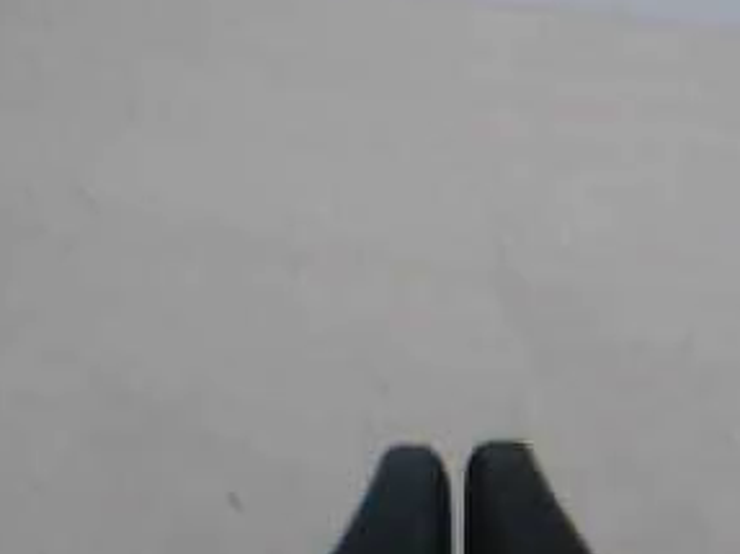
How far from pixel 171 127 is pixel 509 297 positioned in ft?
0.559

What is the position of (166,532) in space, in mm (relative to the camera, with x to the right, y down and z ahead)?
(-56, 70, 365)

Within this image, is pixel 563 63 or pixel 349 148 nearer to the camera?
pixel 349 148

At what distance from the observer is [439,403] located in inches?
16.55

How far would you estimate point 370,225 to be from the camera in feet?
1.650

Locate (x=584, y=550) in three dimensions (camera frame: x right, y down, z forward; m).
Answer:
(0.016, 0.020, 0.094)

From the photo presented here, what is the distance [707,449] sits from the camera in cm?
41.7

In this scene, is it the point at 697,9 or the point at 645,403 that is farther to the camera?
the point at 697,9

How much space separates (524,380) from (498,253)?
0.250ft

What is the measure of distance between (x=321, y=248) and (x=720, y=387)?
0.156 m

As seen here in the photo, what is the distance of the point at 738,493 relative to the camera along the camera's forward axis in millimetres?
402

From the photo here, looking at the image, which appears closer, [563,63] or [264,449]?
[264,449]

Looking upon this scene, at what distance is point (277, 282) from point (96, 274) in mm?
63

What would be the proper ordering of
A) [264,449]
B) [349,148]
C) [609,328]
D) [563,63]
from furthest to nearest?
[563,63], [349,148], [609,328], [264,449]

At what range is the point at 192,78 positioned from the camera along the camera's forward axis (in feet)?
1.915

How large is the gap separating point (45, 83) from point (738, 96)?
345mm

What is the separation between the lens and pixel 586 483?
397mm

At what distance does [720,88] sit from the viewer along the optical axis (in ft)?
2.151

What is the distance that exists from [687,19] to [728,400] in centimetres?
32.7

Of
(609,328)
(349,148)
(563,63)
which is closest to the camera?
(609,328)

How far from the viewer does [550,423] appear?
0.418 m

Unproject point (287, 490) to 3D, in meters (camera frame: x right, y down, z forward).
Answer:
(-0.024, 0.062, 0.381)

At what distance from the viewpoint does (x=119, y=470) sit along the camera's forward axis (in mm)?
382
